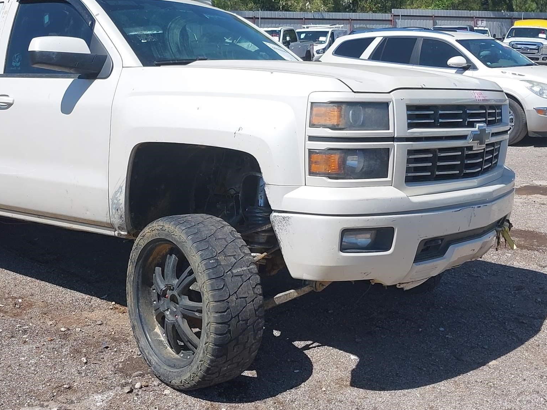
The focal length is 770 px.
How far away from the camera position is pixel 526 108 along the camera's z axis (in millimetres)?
11770

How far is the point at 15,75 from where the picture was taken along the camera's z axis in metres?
4.77

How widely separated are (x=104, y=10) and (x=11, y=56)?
80cm

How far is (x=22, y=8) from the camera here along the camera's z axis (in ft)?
16.2

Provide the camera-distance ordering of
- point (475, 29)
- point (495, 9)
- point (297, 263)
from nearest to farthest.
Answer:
point (297, 263) < point (475, 29) < point (495, 9)

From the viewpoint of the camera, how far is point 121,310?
4934 mm

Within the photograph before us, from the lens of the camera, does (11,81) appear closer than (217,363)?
No

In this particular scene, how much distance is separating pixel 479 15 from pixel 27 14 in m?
43.4

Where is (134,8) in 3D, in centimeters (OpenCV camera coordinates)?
(-87, -122, 474)

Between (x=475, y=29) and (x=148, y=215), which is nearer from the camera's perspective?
(x=148, y=215)

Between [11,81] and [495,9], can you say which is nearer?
[11,81]

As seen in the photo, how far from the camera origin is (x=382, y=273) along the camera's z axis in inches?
143

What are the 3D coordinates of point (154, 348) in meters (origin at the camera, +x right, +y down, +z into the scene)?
(-0.62, 0.74, 3.99)

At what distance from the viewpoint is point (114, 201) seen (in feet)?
13.7

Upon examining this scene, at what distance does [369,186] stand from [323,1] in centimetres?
4327

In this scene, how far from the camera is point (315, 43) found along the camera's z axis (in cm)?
2882

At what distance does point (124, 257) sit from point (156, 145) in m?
2.19

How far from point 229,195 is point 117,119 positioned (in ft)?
2.49

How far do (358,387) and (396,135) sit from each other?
130 cm

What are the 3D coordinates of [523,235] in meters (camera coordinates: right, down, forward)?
(2.14, 0.26, 6.87)

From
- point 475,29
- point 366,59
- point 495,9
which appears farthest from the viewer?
point 495,9

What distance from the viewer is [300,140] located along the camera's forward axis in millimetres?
3473

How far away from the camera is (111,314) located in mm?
4871
